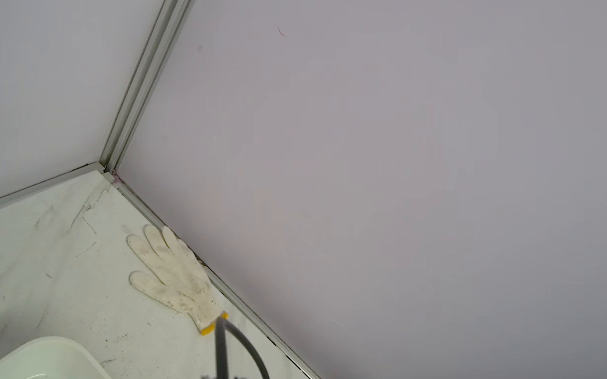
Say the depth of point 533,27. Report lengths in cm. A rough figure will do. Roughly 46 cm.
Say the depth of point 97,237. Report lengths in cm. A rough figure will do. Roughly 49 cm.
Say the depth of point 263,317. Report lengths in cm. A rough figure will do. Roughly 69 cm.
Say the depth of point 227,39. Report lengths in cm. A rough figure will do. Roughly 53 cm.
